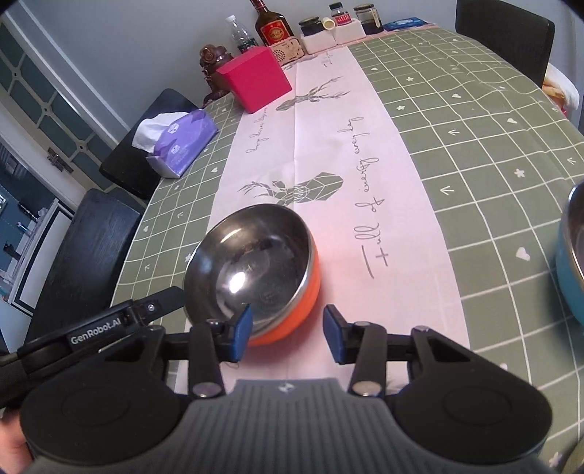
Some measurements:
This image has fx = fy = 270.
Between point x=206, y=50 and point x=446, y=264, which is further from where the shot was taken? point x=206, y=50
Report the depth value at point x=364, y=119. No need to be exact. roughly 15 inches
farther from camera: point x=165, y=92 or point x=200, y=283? point x=165, y=92
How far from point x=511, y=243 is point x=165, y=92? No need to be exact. roughly 37 inches
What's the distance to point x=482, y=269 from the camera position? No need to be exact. roughly 8 inches
